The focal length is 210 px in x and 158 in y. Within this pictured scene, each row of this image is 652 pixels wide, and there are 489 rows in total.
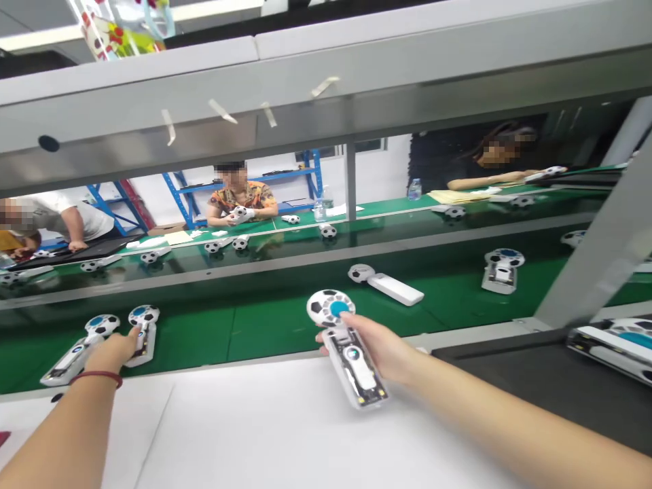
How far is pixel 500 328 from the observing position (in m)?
0.46

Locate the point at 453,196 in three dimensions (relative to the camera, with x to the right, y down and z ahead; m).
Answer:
(0.719, -0.375, 1.499)

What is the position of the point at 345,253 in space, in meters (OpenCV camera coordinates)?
(0.061, 0.044, 0.785)

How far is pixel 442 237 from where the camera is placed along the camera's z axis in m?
0.87

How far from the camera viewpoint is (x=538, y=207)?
125.9 cm

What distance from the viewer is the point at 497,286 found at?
55.1 centimetres

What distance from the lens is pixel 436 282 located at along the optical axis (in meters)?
0.63

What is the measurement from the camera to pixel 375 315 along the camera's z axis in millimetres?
497

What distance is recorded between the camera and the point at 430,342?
0.41 metres

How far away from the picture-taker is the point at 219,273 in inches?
26.64

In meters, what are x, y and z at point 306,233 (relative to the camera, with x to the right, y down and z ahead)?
(-0.142, -0.098, 1.468)

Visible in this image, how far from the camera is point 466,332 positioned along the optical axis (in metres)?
0.44
